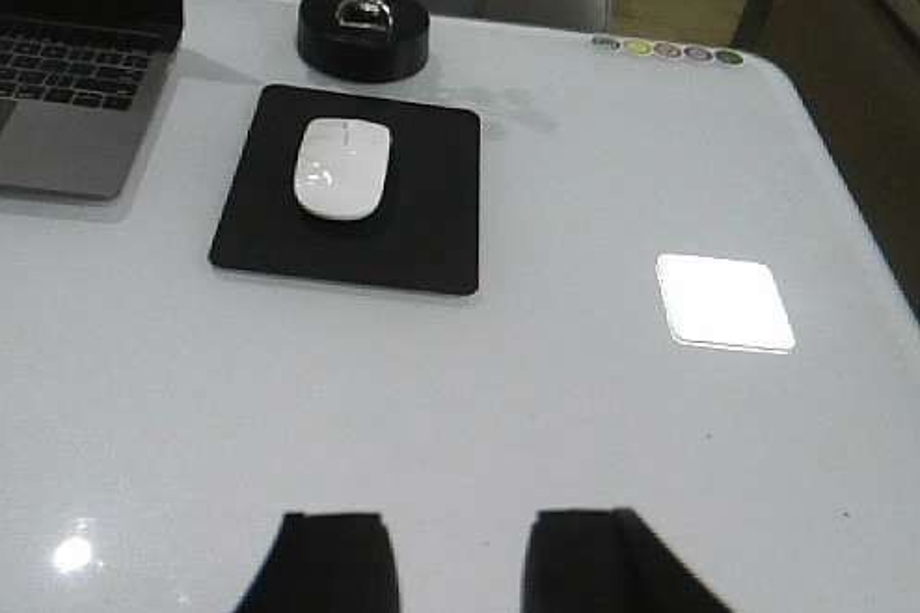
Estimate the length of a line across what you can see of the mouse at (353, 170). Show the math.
Physical size ≈ 5.8 cm
Edge pixels: (297, 162), (386, 175)
Apparent size = √((386 - 297)² + (175 - 162)²) = 90 px
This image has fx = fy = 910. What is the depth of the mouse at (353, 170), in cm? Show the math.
Depth = focal length × physical size / apparent size = 910 × 5.8 / 90 = 58.6 cm
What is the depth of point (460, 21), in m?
0.801
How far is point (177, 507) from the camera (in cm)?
42.9
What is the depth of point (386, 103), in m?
0.691
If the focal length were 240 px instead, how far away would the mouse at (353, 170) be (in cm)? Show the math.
Depth = focal length × physical size / apparent size = 240 × 5.8 / 90 = 15.5 cm
